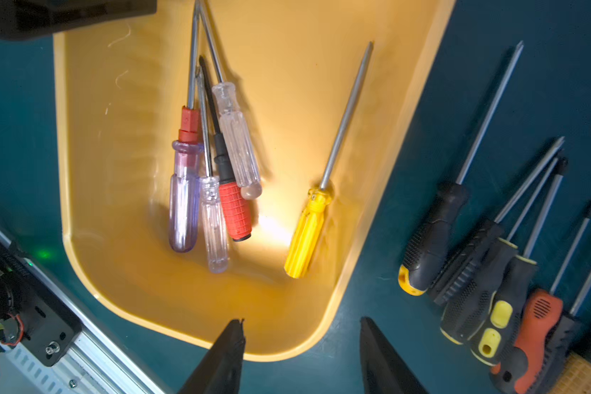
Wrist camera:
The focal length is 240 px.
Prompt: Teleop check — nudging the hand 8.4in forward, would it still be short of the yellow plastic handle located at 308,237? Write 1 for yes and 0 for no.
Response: 0

